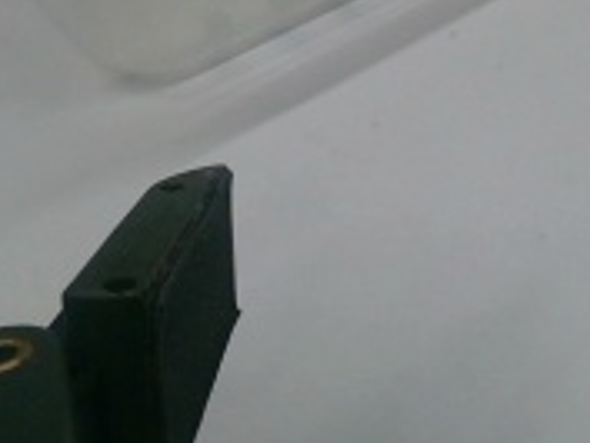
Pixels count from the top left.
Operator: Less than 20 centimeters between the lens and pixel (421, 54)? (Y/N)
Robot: N.
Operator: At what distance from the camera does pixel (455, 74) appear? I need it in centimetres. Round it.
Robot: Roughly 23 centimeters.
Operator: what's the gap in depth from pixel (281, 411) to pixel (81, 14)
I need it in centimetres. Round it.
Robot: Roughly 5 centimeters.
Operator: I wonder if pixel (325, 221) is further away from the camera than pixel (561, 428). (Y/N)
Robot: Y.
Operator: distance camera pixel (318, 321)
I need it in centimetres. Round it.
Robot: Roughly 18 centimeters.
